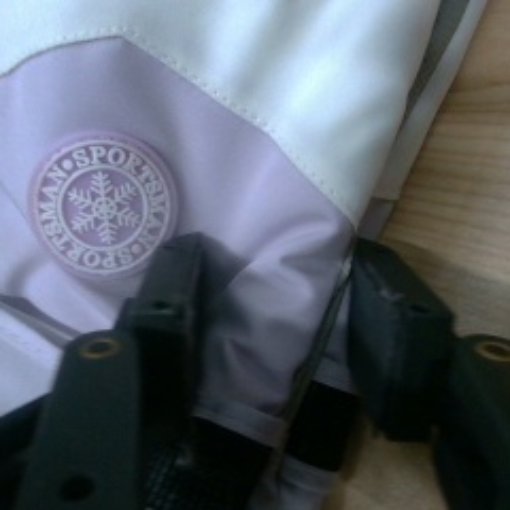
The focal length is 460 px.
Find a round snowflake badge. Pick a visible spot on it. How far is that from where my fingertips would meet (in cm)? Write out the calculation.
Where the fingertips would meet: pixel (261, 281), depth ≈ 11.2 cm
Round snowflake badge: pixel (105, 190), depth ≈ 9.4 cm
Ahead = object depth - fingertip depth = 9.4 - 11.2 = -1.8 cm
Right of the fingertips ≈ -3.3 cm
Down from the fingertips ≈ -2.0 cm
Straight-line distance = √(ahead² + right² + down²) = √((-1.8)² + (-3.3)² + (-2.0)²) = 4.3 cm
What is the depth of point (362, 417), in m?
0.09
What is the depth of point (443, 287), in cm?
10.4
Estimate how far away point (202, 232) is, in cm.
9.7
